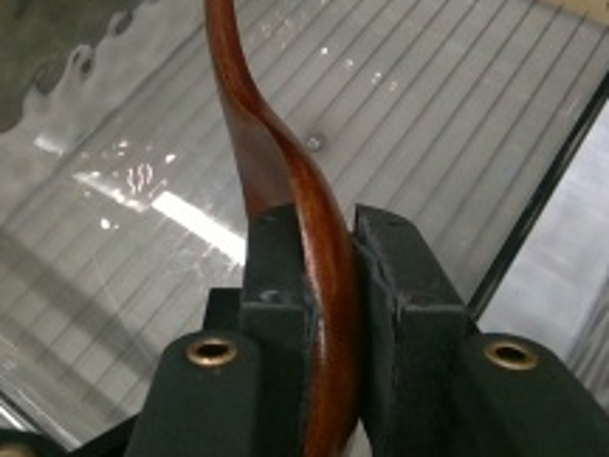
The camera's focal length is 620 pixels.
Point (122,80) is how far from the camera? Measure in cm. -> 23.7 centimeters
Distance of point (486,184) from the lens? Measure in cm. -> 21.7 centimeters
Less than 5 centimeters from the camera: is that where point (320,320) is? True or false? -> false
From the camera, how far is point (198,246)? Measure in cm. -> 20.7 centimeters
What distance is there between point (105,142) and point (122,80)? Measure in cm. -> 2.8 centimeters
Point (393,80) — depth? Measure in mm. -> 239 millimeters
